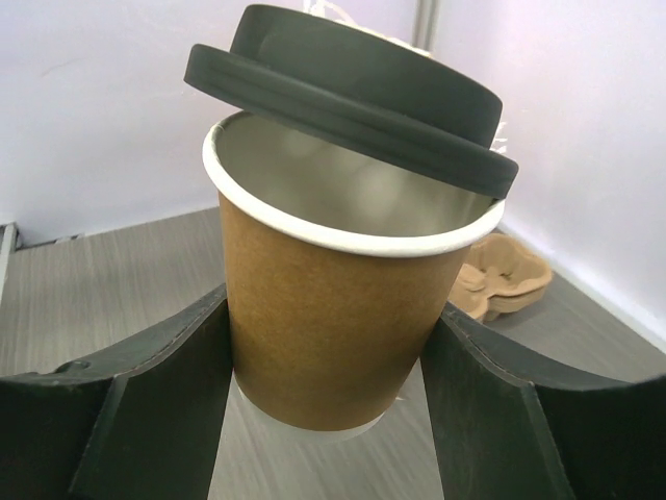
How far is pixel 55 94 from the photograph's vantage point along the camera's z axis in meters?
0.56

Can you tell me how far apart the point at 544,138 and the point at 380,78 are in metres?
0.62

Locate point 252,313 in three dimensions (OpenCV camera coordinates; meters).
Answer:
(-0.020, 0.016, 0.101)

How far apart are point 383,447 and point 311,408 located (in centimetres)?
30.5

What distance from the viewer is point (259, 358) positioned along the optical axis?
4.36 inches

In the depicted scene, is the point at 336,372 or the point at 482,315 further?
the point at 482,315

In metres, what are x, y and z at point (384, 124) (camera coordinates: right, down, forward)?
(0.009, -0.022, 0.071)

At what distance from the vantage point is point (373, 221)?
0.14 metres

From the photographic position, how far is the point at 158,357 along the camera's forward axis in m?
0.08

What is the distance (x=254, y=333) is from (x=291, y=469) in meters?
0.31

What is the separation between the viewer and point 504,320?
51.2 cm

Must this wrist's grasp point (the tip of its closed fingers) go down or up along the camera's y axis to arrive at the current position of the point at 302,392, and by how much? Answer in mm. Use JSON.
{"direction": "down", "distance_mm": 21}

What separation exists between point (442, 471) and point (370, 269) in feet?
0.22

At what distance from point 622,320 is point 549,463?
0.58 metres

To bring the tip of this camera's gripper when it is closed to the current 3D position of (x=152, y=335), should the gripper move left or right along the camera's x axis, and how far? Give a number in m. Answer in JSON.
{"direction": "left", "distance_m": 0.040}

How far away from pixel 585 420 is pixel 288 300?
0.192ft

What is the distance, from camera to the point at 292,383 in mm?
110

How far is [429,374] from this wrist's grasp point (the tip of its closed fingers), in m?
0.04

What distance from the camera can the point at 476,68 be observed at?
2.234 feet

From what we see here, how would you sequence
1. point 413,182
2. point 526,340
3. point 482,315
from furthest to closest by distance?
point 526,340, point 482,315, point 413,182

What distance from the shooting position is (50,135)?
58.1 centimetres

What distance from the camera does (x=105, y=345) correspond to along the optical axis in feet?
1.51

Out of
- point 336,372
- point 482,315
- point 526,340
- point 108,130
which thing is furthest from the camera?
point 108,130

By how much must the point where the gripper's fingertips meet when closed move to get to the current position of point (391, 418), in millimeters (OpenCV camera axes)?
(60, 150, 256)

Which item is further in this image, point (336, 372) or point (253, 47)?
point (336, 372)

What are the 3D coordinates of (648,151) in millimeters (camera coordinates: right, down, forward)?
(376, -117, 482)

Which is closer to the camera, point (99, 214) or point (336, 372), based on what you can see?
point (336, 372)
